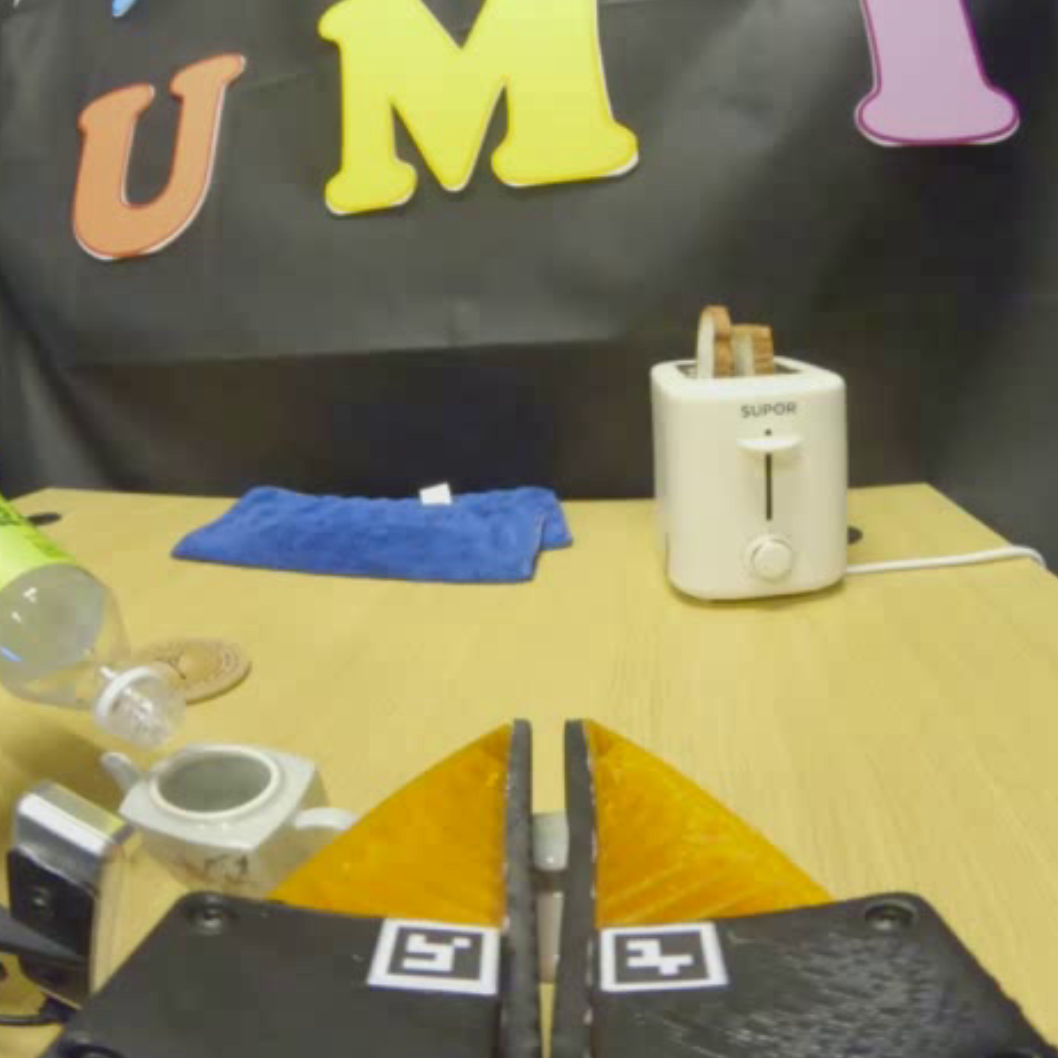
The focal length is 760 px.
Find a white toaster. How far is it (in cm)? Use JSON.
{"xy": [751, 428], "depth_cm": 46.2}
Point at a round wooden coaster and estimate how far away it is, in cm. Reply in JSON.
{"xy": [212, 664], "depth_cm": 43.0}
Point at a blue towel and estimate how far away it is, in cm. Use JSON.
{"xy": [476, 538], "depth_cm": 65.7}
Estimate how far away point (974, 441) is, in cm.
66.6
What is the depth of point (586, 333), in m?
0.743
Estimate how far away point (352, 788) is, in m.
0.304
